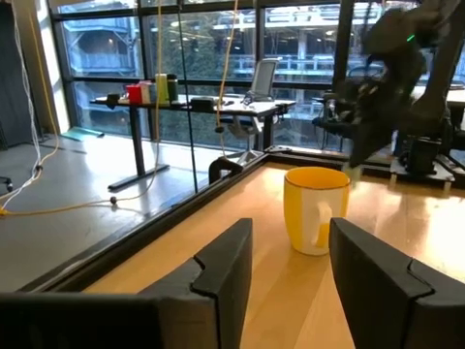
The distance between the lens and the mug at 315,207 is 38 centimeters.
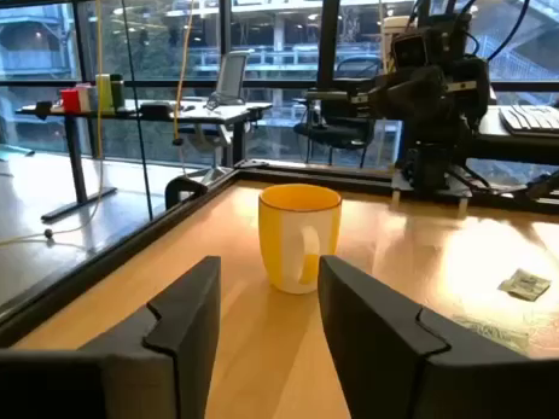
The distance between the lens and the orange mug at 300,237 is 38 centimeters.
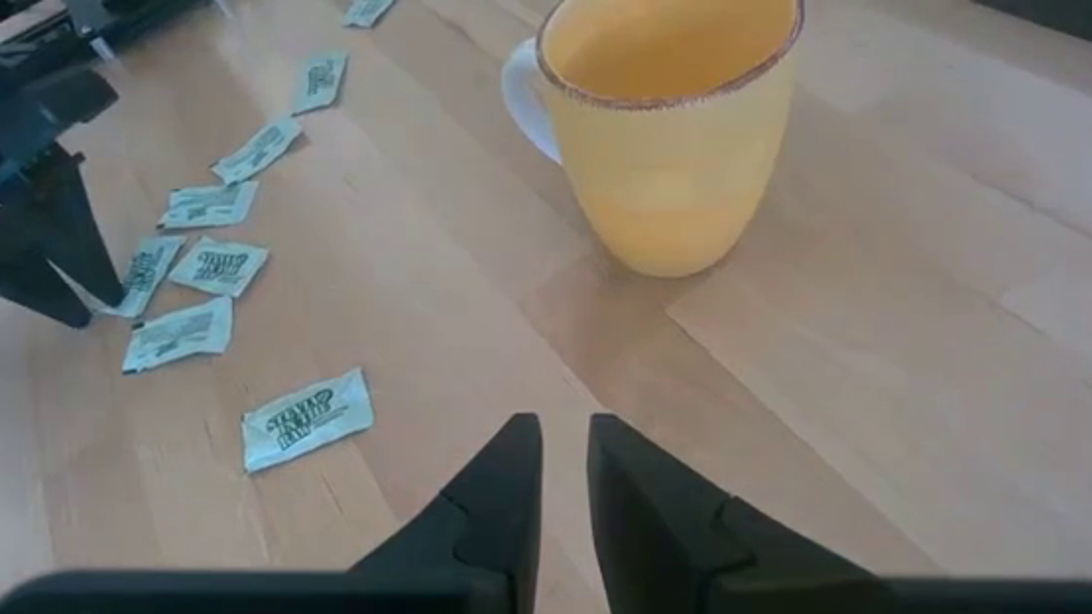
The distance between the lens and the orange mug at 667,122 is 20 centimeters.
